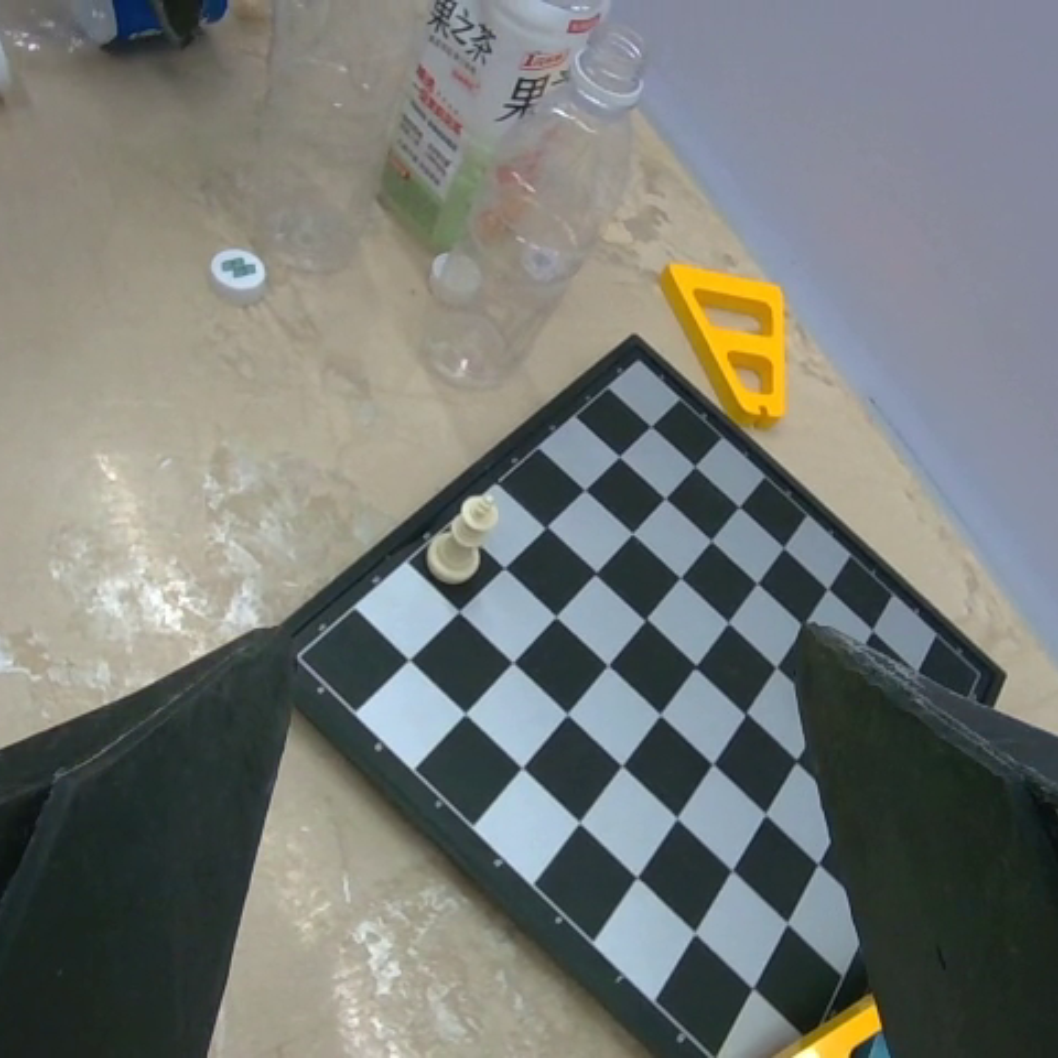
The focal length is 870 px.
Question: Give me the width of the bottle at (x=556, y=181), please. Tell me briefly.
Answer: Looks like 6.0 cm.

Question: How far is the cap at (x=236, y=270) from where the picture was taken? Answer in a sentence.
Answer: I'd estimate 47.5 cm.

